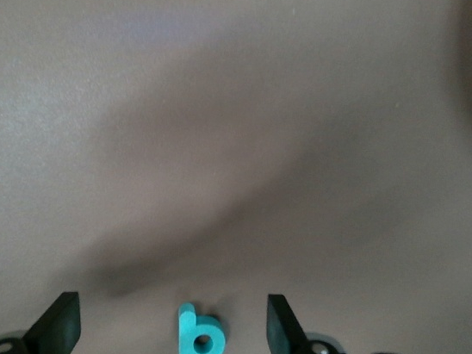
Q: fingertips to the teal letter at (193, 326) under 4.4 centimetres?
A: Yes
